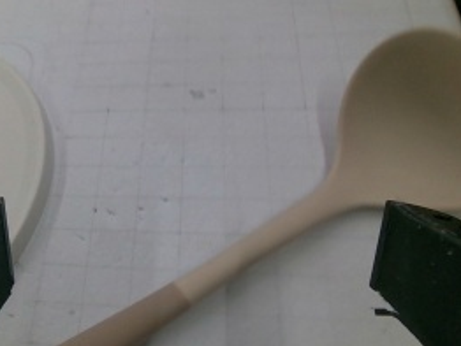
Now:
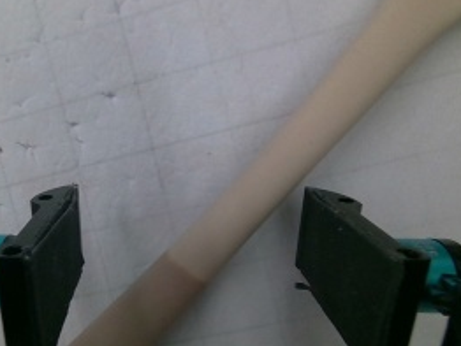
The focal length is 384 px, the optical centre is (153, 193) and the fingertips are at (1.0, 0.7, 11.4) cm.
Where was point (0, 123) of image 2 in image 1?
[101, 197]
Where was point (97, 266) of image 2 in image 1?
[125, 290]
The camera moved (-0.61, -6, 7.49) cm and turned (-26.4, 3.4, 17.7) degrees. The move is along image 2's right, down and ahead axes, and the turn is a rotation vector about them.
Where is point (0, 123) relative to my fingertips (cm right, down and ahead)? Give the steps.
In image 1: (101, 197)
Lens distortion: small
With the camera's turn undone = (101, 197) rotated by (26.4, -3.4, -17.7) degrees = (46, 32)
Parallax in y = 32 - 123 = -91 px
Pixels from centre = 32 - 193 = -161 px
Depth = (focal length × move down - pixels from centre × move ahead) / parallax = (384 × (-6) - (-161) × 7.49) / (-91) = (-2304 - (-1205.89)) / (-91) = -1098.11 / (-91) = 12.1 cm
Right of the camera = (x - centre x) × depth / focal length = (0 - 153) × 12.1 / 384 = -4.8 cm
Down from the camera = (y - centre y) × depth / focal length = (123 - 193) × 12.1 / 384 = -2.2 cm
Offset = (right, down, depth) - fingertips = (-4.8, -2.2, 12.1) - (1.0, 0.7, 11.4) = (-5.8, -2.9, 0.7) cm
Would the fingertips close on that exact spot? no
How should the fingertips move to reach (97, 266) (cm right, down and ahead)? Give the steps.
In image 1: (125, 290)
Lens distortion: small
With the camera's turn undone = (125, 290) rotated by (26.4, -3.4, -17.7) degrees = (106, 120)
Parallax in y = 120 - 266 = -146 px
Pixels from centre = 120 - 193 = -73 px
Depth = (focal length × move down - pixels from centre × move ahead) / parallax = (384 × (-6) - (-73) × 7.49) / (-146) = (-2304 - (-546.77)) / (-146) = -1757.23 / (-146) = 12.0 cm
Right of the camera = (x - centre x) × depth / focal length = (97 - 153) × 12.0 / 384 = -1.8 cm
Down from the camera = (y - centre y) × depth / focal length = (266 - 193) × 12.0 / 384 = 2.3 cm
Offset = (right, down, depth) - fingertips = (-1.8, 2.3, 12.0) - (1.0, 0.7, 11.4) = (-2.8, 1.6, 0.6) cm
Would the fingertips close on that exact spot? maybe
